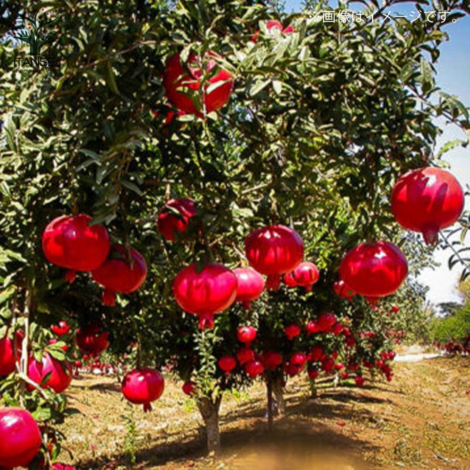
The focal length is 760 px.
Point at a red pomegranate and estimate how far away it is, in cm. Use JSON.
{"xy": [427, 201], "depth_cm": 112.1}
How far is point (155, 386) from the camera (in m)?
1.66
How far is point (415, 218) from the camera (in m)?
1.14
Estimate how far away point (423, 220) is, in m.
1.14
